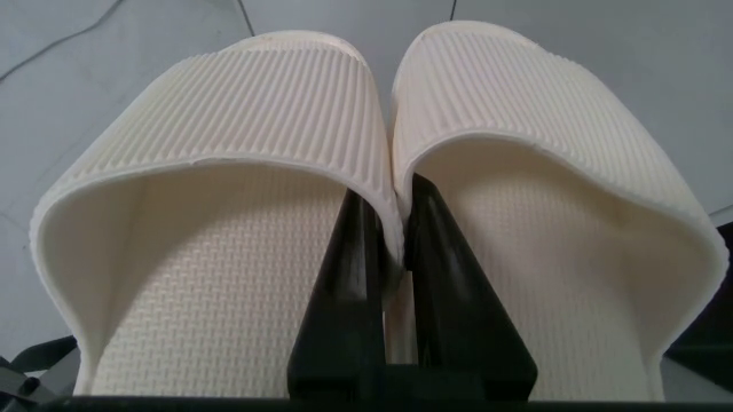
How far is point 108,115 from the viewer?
722 millimetres

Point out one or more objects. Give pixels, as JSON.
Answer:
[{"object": "white slippers", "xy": [228, 150]}]

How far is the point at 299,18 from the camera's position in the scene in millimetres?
610

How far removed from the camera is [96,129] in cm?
71.9
